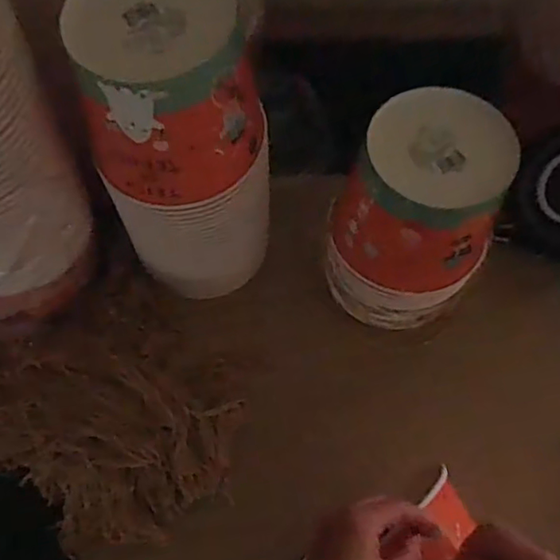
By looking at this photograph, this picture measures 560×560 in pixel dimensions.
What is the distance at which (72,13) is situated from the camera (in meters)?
0.414

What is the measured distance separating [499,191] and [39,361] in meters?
0.455

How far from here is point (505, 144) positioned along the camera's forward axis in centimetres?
50.7

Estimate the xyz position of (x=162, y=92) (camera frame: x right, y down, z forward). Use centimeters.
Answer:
(-8.2, -13.0, 40.4)

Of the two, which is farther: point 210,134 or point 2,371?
point 2,371

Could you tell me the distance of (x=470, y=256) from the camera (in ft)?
1.799

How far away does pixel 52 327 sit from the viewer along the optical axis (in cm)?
57.6

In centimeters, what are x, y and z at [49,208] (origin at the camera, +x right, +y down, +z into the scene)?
(-19.1, -5.8, 46.8)

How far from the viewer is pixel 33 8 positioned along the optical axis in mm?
428

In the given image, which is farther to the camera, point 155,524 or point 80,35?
point 155,524

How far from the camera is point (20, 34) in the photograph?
1.353 ft

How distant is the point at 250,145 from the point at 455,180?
0.580 ft

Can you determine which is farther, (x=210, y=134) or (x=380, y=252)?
(x=380, y=252)

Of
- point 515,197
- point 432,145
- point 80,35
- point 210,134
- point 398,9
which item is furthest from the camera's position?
point 398,9

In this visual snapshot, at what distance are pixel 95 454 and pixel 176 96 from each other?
343 mm

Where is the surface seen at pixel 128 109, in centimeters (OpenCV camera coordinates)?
(-11.0, -12.2, 41.6)

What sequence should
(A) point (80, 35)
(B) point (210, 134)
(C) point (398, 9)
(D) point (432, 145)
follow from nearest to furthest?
1. (A) point (80, 35)
2. (B) point (210, 134)
3. (D) point (432, 145)
4. (C) point (398, 9)

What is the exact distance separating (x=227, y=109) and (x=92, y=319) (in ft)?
0.911

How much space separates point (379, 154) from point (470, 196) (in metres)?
0.083

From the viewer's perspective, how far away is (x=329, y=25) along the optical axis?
2.892 ft

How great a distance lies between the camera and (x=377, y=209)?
518 mm

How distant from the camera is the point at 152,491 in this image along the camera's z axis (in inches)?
21.82

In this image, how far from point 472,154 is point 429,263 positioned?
10.0 centimetres
